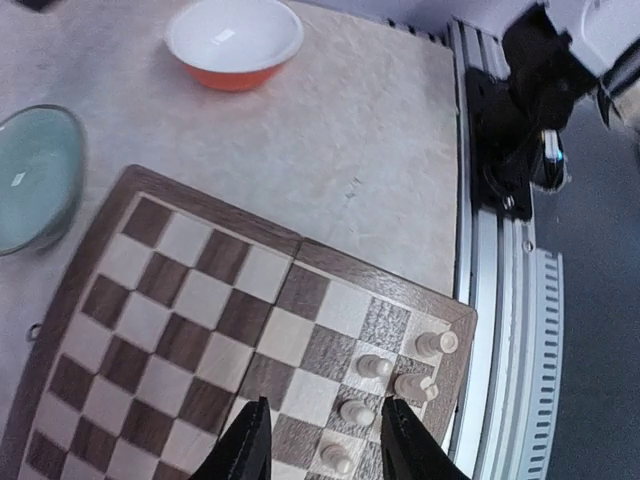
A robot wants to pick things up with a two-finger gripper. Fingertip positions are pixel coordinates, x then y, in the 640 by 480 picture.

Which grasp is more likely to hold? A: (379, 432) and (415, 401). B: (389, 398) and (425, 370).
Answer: B

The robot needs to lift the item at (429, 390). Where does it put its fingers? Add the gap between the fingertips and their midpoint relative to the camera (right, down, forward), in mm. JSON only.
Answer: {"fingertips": [[387, 367], [430, 404]], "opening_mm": 40, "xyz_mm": [56, 93, 208]}

